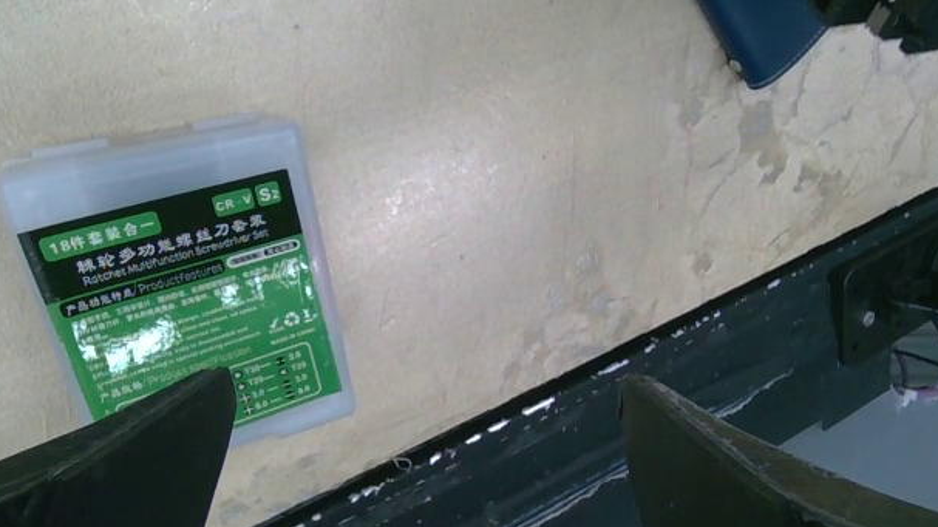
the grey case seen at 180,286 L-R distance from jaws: left by 3.0 in
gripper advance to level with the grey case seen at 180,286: 2.0 in
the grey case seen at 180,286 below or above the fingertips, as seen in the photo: above
